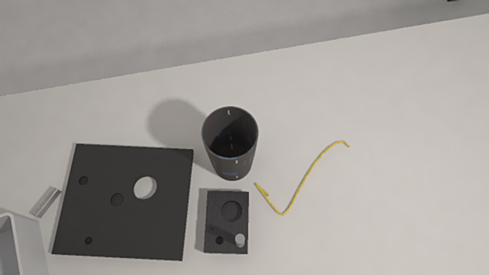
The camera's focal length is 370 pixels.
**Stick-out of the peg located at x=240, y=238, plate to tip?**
6.5 cm.

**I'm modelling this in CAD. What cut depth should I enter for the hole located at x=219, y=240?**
1.6 cm.

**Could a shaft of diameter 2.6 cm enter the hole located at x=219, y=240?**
No.

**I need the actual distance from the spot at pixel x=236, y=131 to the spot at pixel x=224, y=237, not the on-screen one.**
16.4 cm.

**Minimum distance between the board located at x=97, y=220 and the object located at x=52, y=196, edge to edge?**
1.1 cm.

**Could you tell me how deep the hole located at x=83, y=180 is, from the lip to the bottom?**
0.6 cm.

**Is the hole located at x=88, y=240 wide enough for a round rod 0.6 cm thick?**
Yes.

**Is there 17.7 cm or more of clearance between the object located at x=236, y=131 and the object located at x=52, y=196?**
Yes.

